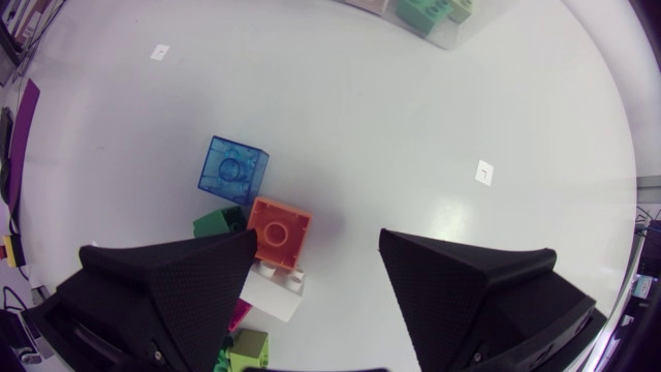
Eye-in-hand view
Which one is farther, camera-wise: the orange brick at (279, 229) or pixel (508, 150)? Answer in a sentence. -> Pixel (508, 150), it's more distant.
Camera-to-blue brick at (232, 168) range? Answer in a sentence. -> It's 12.3 centimeters away.
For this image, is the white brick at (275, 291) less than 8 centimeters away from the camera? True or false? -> False.
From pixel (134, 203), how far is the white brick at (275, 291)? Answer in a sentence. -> It comes to 13.5 centimeters.
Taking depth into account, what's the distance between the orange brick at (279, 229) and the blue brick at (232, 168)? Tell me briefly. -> Looks like 4.2 centimeters.
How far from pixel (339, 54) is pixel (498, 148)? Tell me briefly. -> Around 13.8 centimeters.
